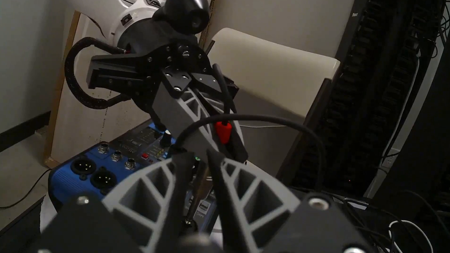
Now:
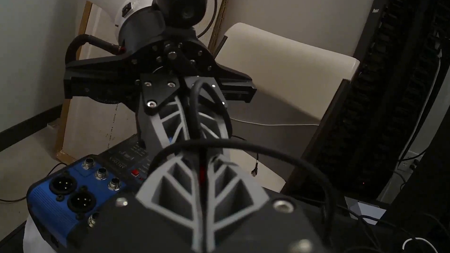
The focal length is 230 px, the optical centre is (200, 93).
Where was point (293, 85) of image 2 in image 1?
[278, 86]
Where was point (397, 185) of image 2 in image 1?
[383, 182]
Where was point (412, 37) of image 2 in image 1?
[391, 38]
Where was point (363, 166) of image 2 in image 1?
[348, 164]
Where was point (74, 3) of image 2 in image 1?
[63, 9]
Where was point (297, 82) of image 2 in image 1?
[282, 83]
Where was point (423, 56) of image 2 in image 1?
[402, 57]
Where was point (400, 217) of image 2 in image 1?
[385, 204]
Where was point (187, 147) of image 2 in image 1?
moved
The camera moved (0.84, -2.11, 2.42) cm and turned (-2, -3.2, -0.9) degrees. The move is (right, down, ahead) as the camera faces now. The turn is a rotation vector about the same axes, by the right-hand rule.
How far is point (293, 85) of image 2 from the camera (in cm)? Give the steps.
In image 1: (278, 86)
Lens distortion: small
Without the rotation = (278, 86) rotated by (2, 3.2, 0.9) degrees = (293, 79)
Shift in y = 79 - 85 = -6 px, too small to triangulate
Estimated depth: about 74.5 cm
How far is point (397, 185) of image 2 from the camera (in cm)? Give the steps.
In image 1: (383, 182)
Lens distortion: too large to triangulate
Estimated depth: about 95.1 cm
